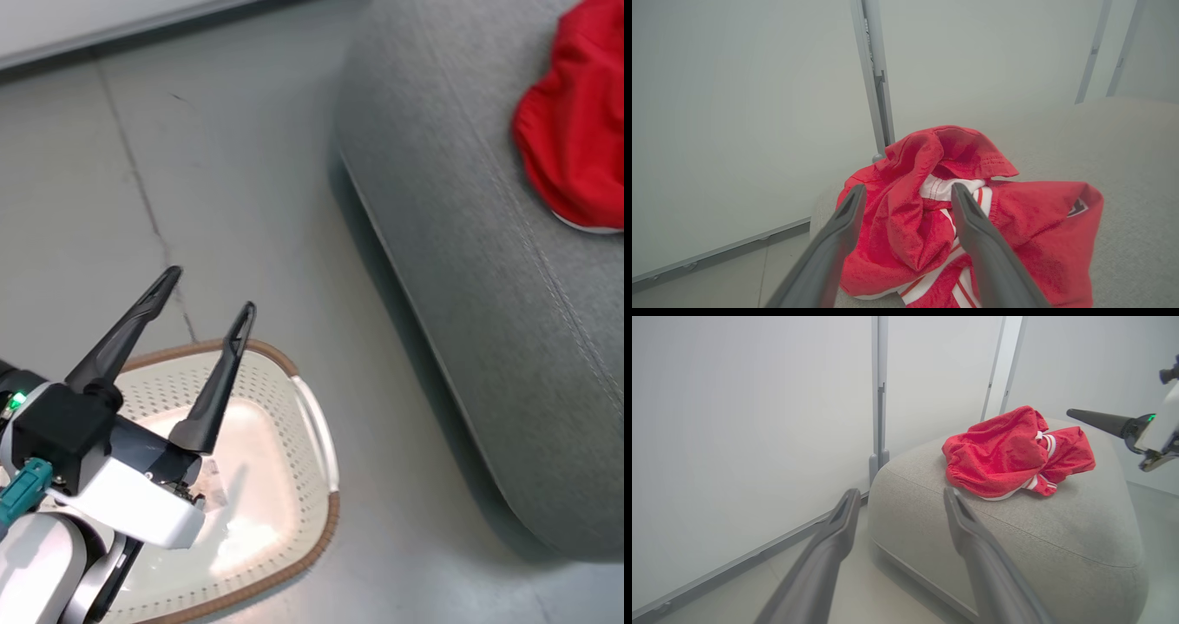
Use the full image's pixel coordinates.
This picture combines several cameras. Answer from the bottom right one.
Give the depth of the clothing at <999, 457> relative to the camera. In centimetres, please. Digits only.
39.6
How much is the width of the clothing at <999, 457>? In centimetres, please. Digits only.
15.2
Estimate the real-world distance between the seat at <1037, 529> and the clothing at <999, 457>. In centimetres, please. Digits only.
14.2
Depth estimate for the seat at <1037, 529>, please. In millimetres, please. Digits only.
339
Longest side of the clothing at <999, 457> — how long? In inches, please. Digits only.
10.9
